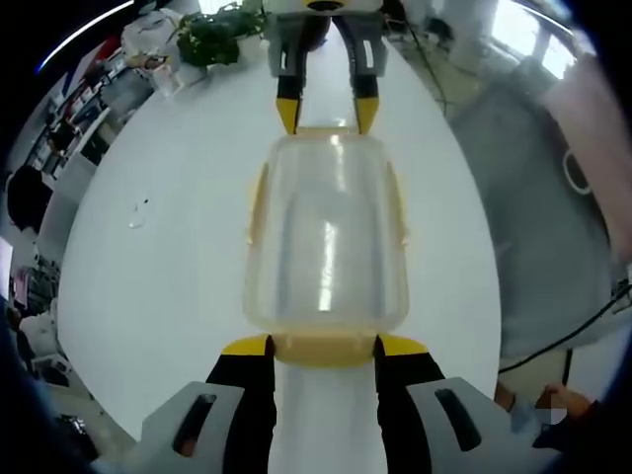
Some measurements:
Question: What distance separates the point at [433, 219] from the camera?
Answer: approximately 0.243 m

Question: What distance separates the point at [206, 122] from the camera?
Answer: approximately 0.366 m

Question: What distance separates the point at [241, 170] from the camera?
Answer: approximately 0.294 m

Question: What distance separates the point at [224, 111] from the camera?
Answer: approximately 0.376 m

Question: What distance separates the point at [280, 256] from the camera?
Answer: approximately 0.191 m

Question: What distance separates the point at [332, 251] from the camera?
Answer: approximately 0.189 m

